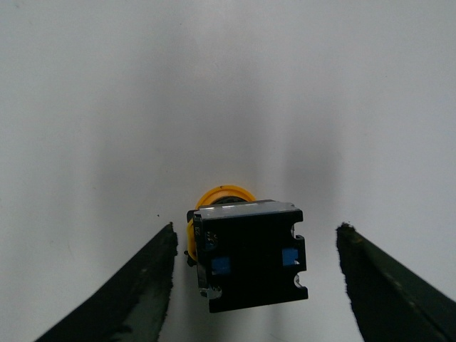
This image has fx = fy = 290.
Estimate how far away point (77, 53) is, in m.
0.155
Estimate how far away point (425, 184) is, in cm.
18.4
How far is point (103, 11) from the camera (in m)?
0.158
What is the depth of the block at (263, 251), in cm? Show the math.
Physical size ≈ 3.6 cm
Edges: (196, 260), (304, 246)
Size in pixels = √((304 - 196)² + (260 - 246)²) = 109 px
Distance = focal length · physical size / size in pixels = 290 · 3.6 / 109 = 9.6 cm
